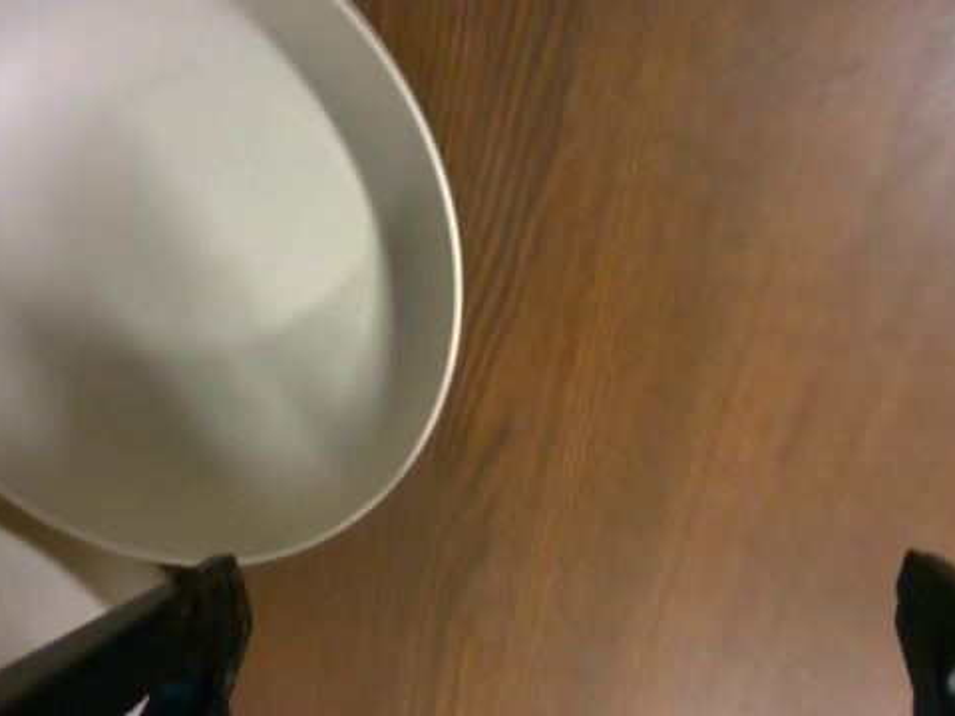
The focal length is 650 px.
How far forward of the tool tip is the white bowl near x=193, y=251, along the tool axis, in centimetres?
15.8
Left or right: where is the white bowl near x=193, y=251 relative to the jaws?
left
